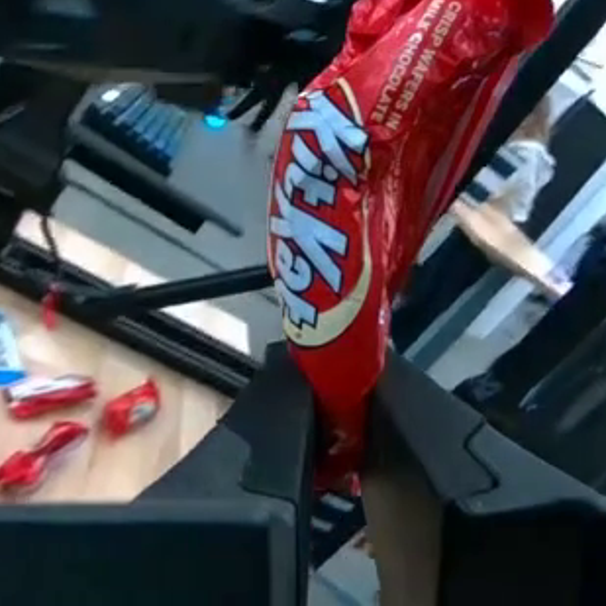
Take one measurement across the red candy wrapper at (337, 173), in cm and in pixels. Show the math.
Real size ≈ 2.4 cm
Edges: (279, 148), (436, 217)
Apparent size = √((436 - 279)² + (217 - 148)²) = 171 px
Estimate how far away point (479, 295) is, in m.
2.554
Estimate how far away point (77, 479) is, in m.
0.518
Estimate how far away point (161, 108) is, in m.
1.140
